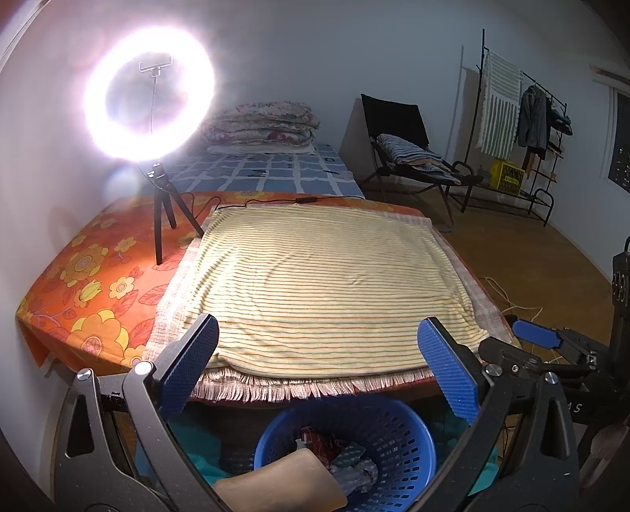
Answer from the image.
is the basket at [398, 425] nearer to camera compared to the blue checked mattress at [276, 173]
yes
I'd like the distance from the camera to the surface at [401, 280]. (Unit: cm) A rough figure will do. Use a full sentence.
As far as I can tell, the surface at [401, 280] is 46 centimeters from the camera.
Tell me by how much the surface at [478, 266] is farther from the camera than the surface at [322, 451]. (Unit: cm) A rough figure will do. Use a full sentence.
The range offset of the surface at [478, 266] beyond the surface at [322, 451] is 76 centimeters.
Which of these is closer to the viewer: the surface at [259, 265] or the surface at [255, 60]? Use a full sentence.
From the camera's viewpoint, the closer of the surface at [259, 265] and the surface at [255, 60] is the surface at [259, 265].
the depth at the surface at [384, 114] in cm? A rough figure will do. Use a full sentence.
The surface at [384, 114] lies at roughly 159 centimeters from the camera.
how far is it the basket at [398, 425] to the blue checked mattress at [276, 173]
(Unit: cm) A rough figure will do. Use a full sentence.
Taking depth into account, the basket at [398, 425] and the blue checked mattress at [276, 173] are 100 centimeters apart.
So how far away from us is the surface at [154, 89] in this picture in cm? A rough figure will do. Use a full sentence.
Relative to the camera, the surface at [154, 89] sits at a depth of 30 centimeters.
